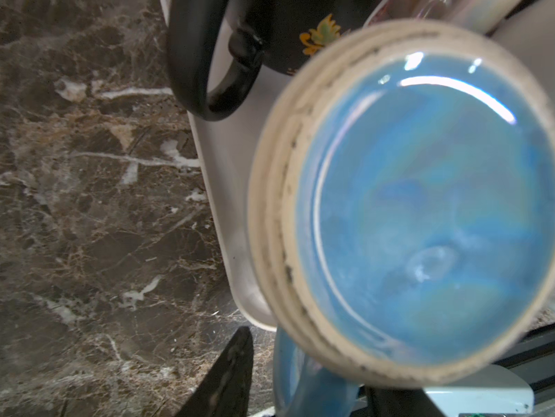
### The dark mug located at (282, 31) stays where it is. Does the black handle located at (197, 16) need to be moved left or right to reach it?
Right.

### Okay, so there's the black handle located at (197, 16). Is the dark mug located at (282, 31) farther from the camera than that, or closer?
Farther.

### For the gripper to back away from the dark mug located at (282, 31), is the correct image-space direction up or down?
Down.

